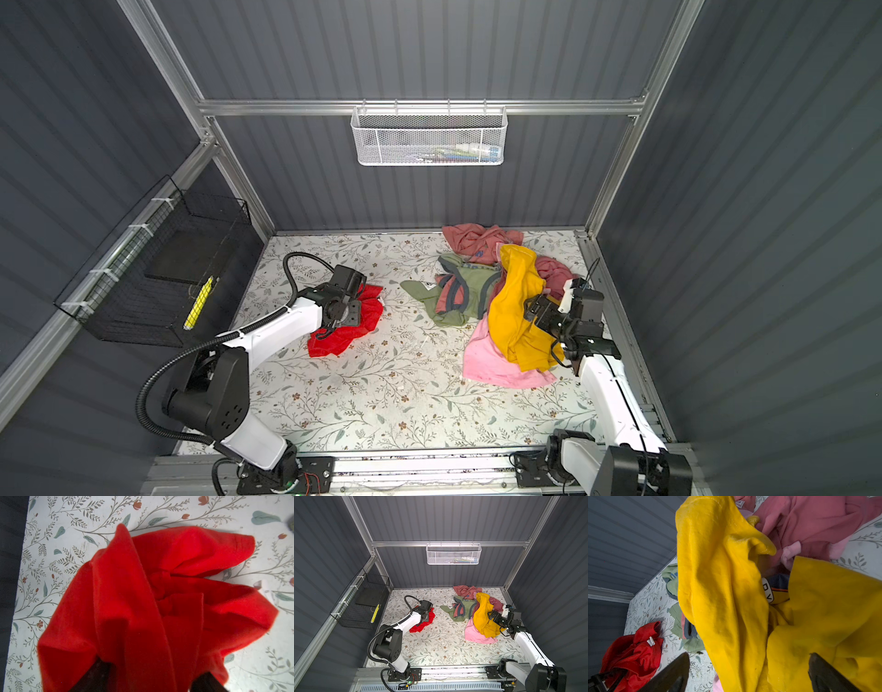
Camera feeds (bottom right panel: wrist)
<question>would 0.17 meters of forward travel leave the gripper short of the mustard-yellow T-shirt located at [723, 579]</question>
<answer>No.</answer>
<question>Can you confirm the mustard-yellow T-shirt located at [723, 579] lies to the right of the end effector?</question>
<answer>No.</answer>
